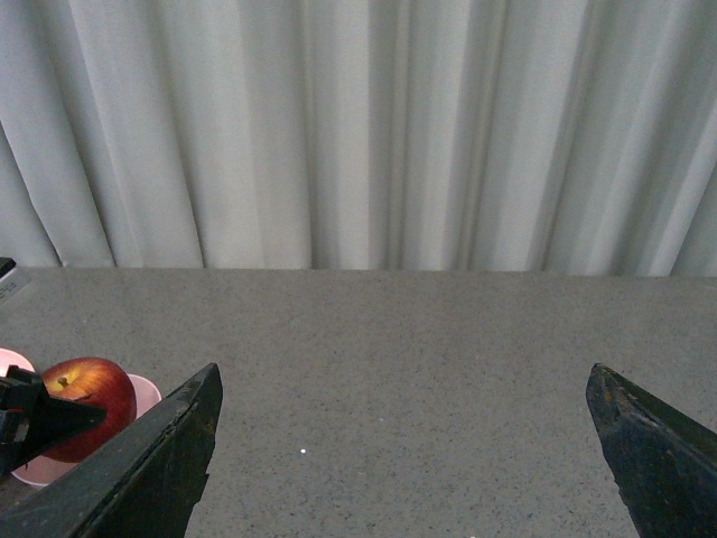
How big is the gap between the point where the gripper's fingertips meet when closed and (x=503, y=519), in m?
0.336

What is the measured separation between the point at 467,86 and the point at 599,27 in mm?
183

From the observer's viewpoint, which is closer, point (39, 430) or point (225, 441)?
point (39, 430)

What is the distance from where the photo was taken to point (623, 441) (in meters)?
0.087

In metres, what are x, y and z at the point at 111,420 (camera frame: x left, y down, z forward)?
(0.196, 0.116, 0.350)

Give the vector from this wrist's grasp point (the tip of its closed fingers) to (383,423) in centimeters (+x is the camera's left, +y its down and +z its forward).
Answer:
(-1.7, 12.7, 34.7)

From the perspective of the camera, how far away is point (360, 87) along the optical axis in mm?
580

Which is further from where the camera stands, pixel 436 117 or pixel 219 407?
pixel 436 117

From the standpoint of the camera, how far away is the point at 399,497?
14.93 inches

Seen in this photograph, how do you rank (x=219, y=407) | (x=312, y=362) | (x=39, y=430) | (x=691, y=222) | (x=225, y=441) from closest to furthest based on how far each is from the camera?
(x=219, y=407) < (x=39, y=430) < (x=225, y=441) < (x=312, y=362) < (x=691, y=222)

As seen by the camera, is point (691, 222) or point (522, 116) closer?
point (522, 116)

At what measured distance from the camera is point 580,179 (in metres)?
0.688

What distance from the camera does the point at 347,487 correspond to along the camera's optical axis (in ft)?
1.270

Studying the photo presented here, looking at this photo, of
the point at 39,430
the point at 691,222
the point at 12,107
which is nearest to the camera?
the point at 39,430

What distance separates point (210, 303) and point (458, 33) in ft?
1.591

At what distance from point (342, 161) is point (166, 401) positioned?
1.924 feet

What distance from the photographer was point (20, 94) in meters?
0.562

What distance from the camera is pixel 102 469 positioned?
0.067 meters

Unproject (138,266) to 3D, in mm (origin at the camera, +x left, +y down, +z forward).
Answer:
(359, -14, 723)

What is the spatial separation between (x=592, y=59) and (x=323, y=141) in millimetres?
382

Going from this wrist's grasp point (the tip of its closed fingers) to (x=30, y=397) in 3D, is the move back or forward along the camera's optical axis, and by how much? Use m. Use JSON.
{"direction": "forward", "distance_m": 0.195}

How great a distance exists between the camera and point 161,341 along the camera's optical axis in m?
0.561

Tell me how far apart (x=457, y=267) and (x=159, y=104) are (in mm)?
510

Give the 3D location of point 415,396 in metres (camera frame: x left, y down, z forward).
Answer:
(-0.060, 0.131, 0.479)

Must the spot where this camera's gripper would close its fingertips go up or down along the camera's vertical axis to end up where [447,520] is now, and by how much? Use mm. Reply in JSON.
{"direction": "down", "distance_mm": 179}

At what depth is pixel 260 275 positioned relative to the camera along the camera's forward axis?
0.699 m

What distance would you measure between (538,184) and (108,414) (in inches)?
23.86
